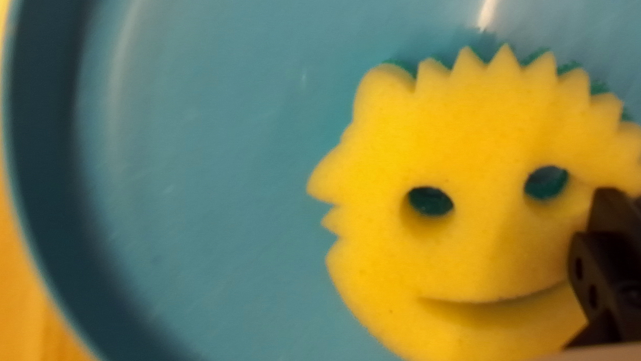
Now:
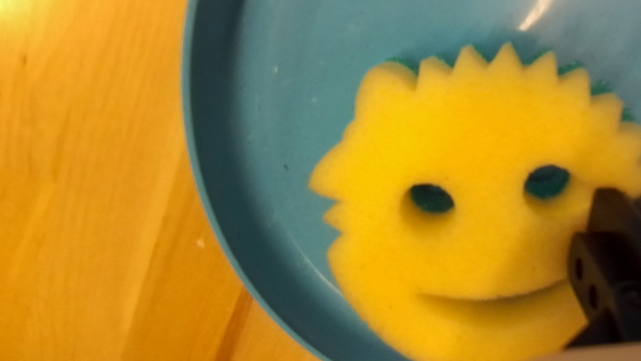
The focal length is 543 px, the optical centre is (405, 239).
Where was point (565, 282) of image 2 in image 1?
moved
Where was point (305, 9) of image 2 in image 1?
[136, 109]
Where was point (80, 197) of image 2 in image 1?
out of view
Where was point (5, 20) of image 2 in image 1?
out of view
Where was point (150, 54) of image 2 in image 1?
out of view
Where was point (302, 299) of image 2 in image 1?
out of view
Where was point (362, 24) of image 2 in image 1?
[198, 113]
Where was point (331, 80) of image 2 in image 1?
[180, 171]
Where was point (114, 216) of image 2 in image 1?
out of view
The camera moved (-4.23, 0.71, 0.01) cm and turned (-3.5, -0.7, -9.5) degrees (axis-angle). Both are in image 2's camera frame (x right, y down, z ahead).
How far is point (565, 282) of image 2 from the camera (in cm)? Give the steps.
In image 1: it moved, so can't triangulate
Depth by eye ≈ 16.8 cm
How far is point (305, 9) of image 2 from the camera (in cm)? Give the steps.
In image 1: (136, 109)
Lens distortion: small
Corrected for the turn = (136, 109) rotated by (3.5, 0.7, 9.5) degrees = (167, 31)
Shift in x = 167 - 305 = -138 px
Pixels from centre = 167 - 405 = -238 px
Depth = (focal length * move right - pixels from centre * move ahead) / shift = (543 * (-4.23) - (-238) * 0.01) / (-138) = (-2296.89 - (-2.38)) / (-138) = -2294.51 / (-138) = 16.6 cm
